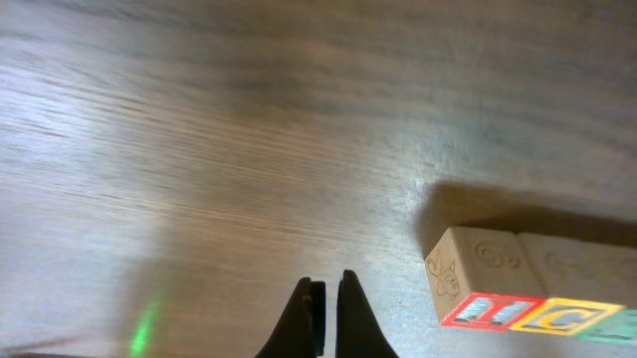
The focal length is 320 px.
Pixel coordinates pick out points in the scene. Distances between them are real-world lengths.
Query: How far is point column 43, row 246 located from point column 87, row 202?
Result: about 50 mm
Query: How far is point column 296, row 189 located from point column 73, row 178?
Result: about 84 mm
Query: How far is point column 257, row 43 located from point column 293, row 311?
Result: about 68 mm
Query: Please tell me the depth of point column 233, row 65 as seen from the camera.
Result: about 88 mm
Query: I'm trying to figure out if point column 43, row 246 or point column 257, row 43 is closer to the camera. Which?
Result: point column 257, row 43
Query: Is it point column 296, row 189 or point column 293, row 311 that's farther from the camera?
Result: point column 296, row 189
